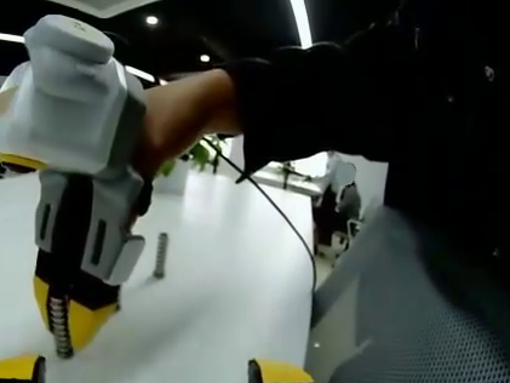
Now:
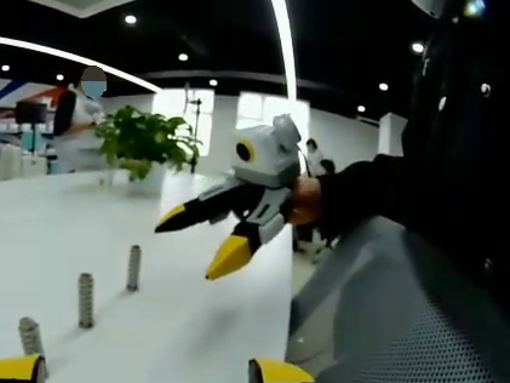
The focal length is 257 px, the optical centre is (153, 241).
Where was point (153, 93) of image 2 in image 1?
hidden
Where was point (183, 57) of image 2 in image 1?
[205, 58]
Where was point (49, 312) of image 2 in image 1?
hidden
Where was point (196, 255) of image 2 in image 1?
[220, 248]
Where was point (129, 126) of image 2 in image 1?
hidden
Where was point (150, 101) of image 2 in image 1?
hidden
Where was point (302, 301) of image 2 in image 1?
[322, 293]
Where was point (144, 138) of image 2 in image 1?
hidden
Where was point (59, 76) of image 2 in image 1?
hidden
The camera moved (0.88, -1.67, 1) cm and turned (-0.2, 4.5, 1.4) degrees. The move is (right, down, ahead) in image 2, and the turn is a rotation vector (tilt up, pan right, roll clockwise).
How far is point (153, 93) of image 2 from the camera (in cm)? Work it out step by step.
In image 1: hidden, so can't triangulate
Depth ≈ 501.4 cm
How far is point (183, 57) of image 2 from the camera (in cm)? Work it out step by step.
In image 1: (205, 58)
Lens distortion: too large to triangulate
Depth ≈ 362.6 cm
